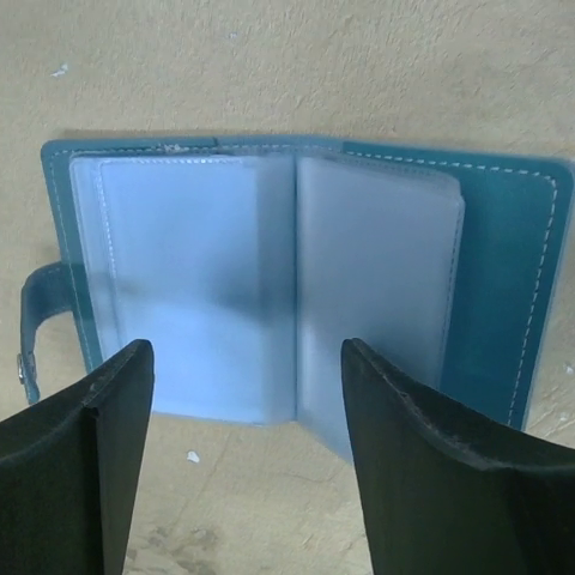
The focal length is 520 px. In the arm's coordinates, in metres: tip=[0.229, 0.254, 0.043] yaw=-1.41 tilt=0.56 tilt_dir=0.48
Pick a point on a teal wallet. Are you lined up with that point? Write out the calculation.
Teal wallet: at (258, 248)
Going straight down, the gripper lands at: (262, 312)
Gap right in the image ~ -0.001 m
Gap up in the image ~ 0.023 m
Image right, in the arm's axes = (cos(yaw), sin(yaw)) = (cos(-1.41), sin(-1.41)) = (0.160, -0.987)
Image up, in the arm's axes = (-sin(yaw), cos(yaw)) = (0.987, 0.160)
Move = gap right * image right + gap up * image up = -0.001 * (0.160, -0.987) + 0.023 * (0.987, 0.160) = (0.023, 0.005) m
Goal = tip + move = (0.229, 0.254) + (0.023, 0.005) = (0.252, 0.259) m
Length of the move = sqrt(0.023**2 + 0.005**2) = 0.024 m
Lined up (within 0.02 m)? 0.024 >= 0.02, so no
